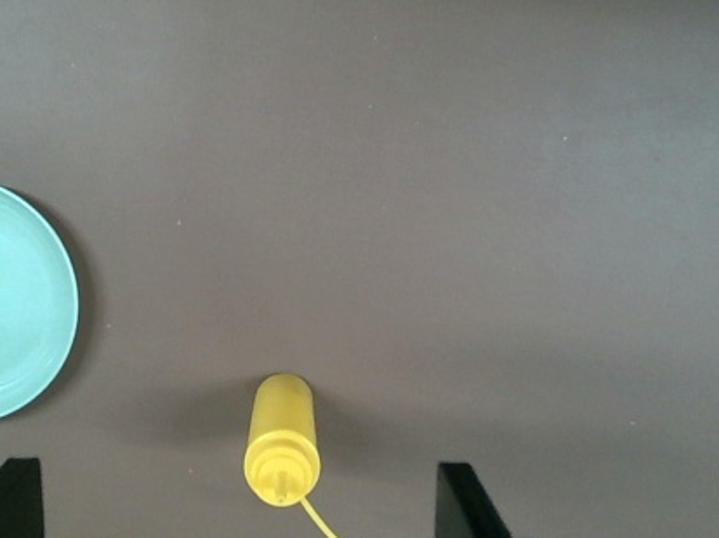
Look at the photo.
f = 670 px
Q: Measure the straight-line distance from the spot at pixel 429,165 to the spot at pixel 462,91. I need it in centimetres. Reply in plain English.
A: Close to 6.4 cm.
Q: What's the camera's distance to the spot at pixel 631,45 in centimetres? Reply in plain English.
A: Around 54.8 cm.
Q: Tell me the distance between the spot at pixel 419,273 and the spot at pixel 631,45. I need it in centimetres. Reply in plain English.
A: Around 24.7 cm.
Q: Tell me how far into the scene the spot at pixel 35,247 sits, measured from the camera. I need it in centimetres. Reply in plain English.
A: I'd estimate 51.0 cm.
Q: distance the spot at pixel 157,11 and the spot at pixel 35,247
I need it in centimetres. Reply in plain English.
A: Best guess: 21.1 cm.
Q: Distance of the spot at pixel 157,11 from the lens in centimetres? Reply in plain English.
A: I'd say 50.4 cm.
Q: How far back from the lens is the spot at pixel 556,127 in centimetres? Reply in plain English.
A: That's 55.0 cm.
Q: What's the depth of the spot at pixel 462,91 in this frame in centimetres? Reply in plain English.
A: It's about 53.8 cm away.
